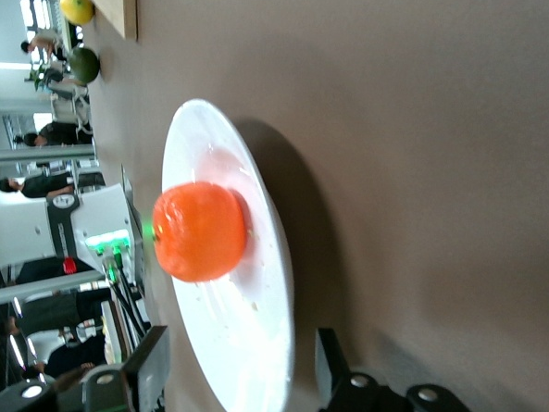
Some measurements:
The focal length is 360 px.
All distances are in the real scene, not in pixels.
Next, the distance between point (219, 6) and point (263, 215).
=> About 152 mm.
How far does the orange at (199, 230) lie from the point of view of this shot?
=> About 214 mm.
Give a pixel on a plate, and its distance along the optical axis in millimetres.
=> (239, 333), 259 mm
